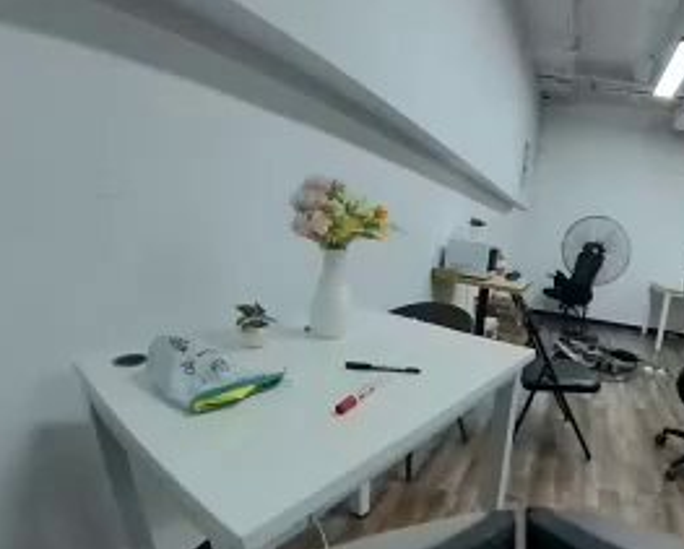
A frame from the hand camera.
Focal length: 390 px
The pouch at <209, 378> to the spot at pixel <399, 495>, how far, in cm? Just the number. 116.9
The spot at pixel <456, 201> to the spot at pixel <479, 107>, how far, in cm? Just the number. 70.8
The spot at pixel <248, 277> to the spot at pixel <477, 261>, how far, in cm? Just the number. 175.0
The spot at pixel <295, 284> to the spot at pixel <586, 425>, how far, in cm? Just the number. 184.1
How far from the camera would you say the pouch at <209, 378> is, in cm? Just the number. 60.5
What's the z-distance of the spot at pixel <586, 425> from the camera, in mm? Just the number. 1902
